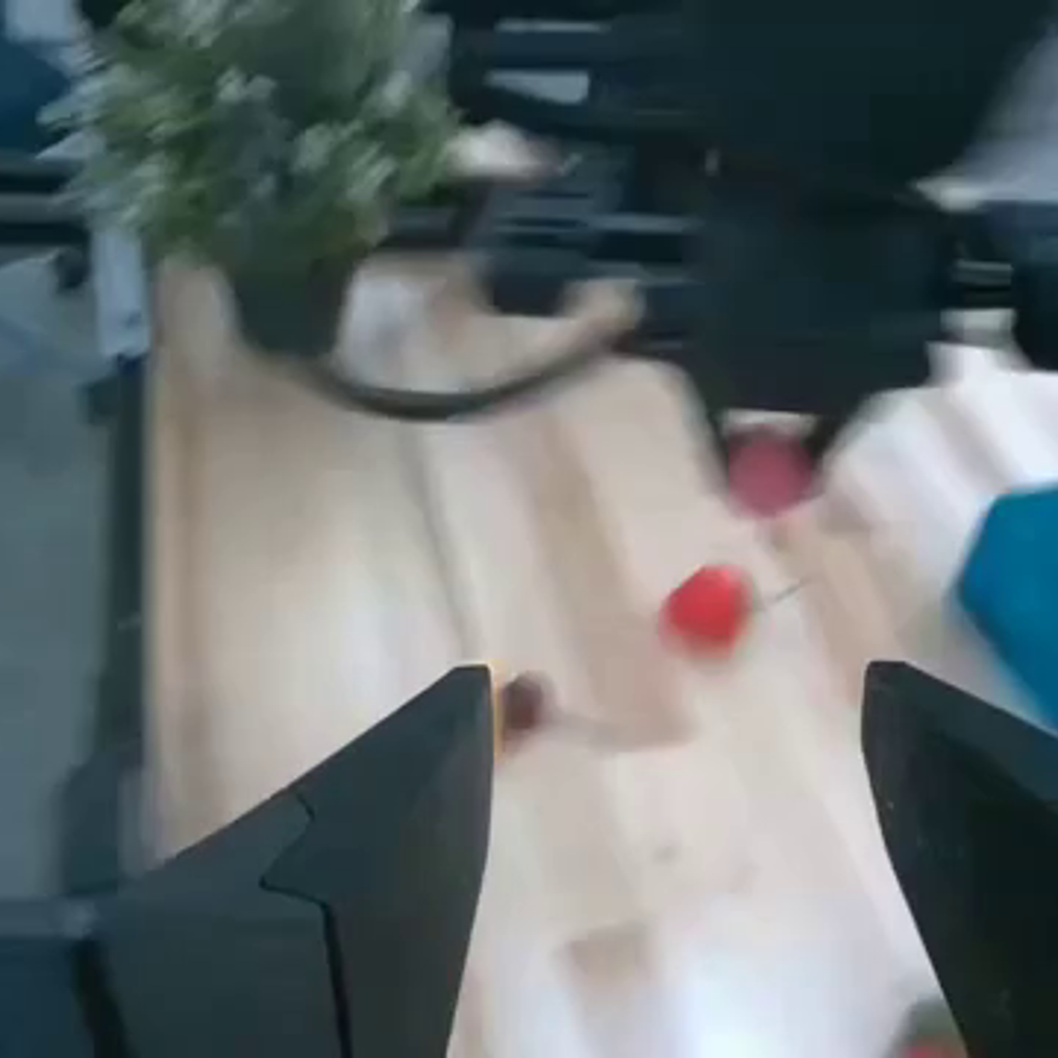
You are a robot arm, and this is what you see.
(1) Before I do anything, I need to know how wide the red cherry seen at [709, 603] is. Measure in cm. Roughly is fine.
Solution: Around 4 cm.
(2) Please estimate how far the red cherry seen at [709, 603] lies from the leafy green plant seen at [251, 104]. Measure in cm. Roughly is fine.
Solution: Around 31 cm.
